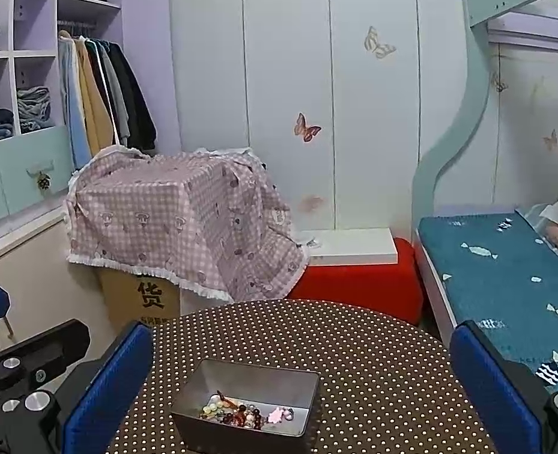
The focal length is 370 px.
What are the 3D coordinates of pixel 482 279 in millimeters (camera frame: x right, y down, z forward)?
(686, 183, 1116)

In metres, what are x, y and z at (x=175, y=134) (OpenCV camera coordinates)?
(-0.489, -0.429, 1.653)

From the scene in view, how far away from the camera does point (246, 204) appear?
142.7 centimetres

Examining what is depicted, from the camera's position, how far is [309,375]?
14.86 inches

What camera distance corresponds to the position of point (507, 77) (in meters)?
1.34

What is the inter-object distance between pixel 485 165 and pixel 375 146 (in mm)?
533

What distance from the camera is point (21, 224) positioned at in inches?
39.69

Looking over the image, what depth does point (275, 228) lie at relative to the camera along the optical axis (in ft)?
5.05

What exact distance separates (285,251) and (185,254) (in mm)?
528

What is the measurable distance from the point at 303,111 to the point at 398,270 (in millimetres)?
801

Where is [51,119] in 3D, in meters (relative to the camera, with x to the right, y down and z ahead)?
(-0.877, -0.402, 1.182)

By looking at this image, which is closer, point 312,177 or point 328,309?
point 328,309

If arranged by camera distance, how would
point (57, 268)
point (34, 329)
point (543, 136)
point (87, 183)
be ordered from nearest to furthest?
point (34, 329), point (57, 268), point (87, 183), point (543, 136)

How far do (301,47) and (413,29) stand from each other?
505 mm

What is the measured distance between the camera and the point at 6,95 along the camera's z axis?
92.9 centimetres

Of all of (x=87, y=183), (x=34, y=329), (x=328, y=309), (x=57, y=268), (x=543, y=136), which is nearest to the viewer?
(x=328, y=309)

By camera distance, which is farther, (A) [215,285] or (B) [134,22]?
(B) [134,22]

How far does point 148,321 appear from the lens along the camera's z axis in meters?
1.27

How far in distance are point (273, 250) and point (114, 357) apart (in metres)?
1.42

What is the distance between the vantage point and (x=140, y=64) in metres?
1.53

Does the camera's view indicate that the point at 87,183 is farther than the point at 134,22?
No

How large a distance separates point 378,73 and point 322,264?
86.1 cm

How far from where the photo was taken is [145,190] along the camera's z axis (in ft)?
3.54
